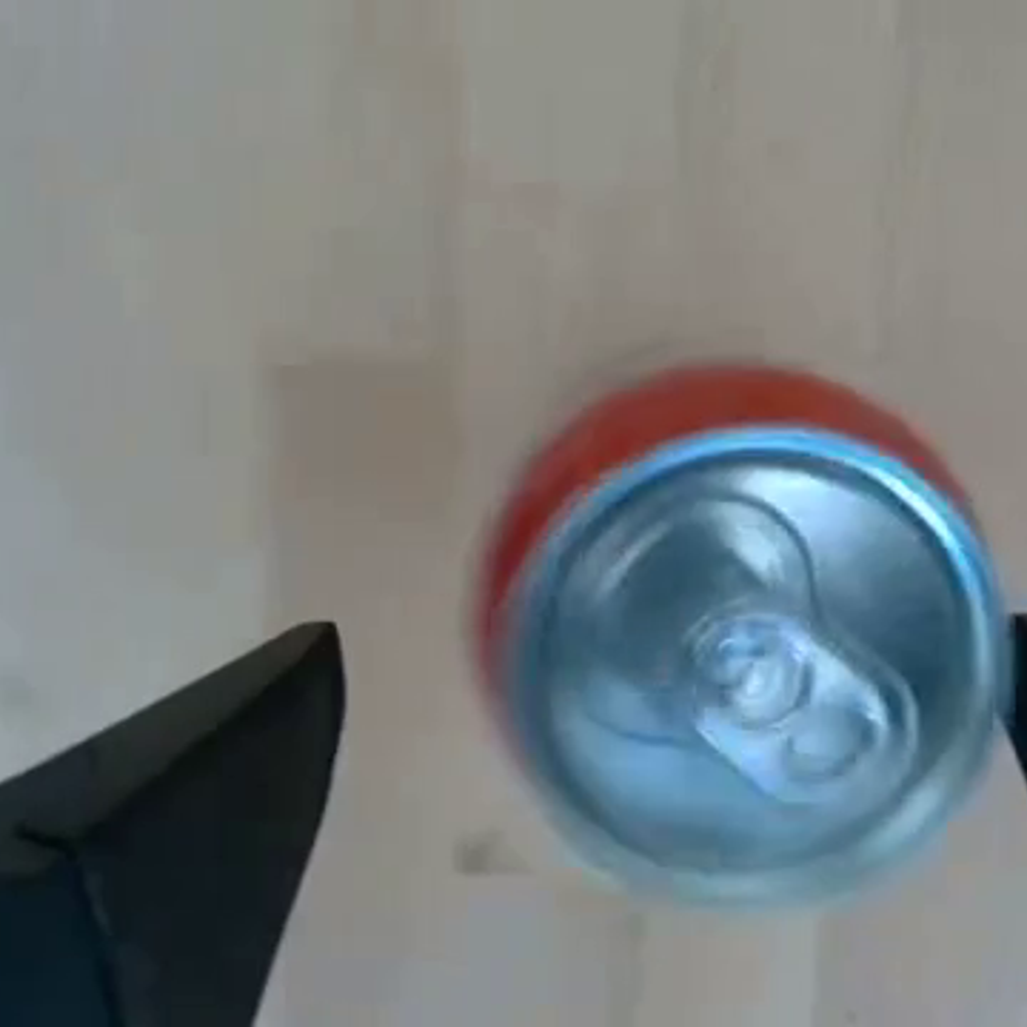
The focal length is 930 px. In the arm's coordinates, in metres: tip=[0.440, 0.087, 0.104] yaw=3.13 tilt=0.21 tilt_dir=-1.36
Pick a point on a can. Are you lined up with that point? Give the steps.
Can: at (743, 637)
Spot straight below the gripper: (671, 672)
Offset right in the picture ≈ 0.008 m
Offset up in the picture ≈ 0.006 m
Picture right, in the arm's axes = (cos(yaw), sin(yaw)) = (cos(3.13), sin(3.13)) = (-1.000, 0.012)
Picture up, in the arm's axes = (-sin(yaw), cos(yaw)) = (-0.012, -1.000)
Move = offset right × picture right + offset up × picture up = 0.008 × (-1.000, 0.012) + 0.006 × (-0.012, -1.000) = (-0.008, -0.006) m
Goal = tip + move = (0.440, 0.087) + (-0.008, -0.006) = (0.432, 0.081) m
Distance to move = √((-0.008)² + (-0.006)²) = 0.010 m
Lined up (within 0.02 m)? 0.010 < 0.02, so yes
